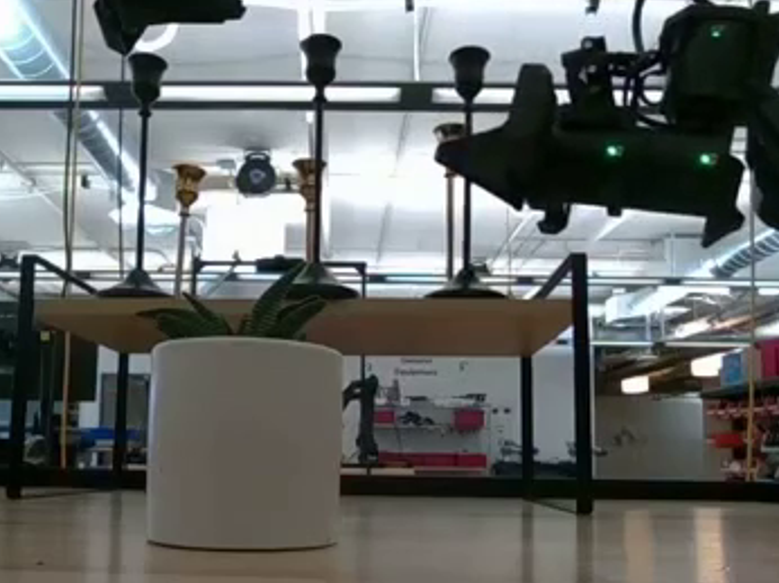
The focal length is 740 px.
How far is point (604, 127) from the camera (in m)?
0.513
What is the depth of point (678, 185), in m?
0.489
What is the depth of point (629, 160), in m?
0.498
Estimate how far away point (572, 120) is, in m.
0.515
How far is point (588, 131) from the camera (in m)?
0.513
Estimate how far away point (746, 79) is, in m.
0.483
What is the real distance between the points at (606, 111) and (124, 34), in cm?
32.7
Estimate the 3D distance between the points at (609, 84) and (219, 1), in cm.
27.0
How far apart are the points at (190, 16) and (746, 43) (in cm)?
35.8
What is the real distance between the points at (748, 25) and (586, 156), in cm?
12.6
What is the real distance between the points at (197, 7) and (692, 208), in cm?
34.6
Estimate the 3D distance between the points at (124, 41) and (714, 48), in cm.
38.4
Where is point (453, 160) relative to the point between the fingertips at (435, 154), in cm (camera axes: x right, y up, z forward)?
1.1, -1.1, -1.8
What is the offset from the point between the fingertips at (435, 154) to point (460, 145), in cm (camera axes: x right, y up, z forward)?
1.6, 0.1, -1.9
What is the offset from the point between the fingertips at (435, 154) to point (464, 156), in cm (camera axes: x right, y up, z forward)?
1.9, -0.9, -2.4
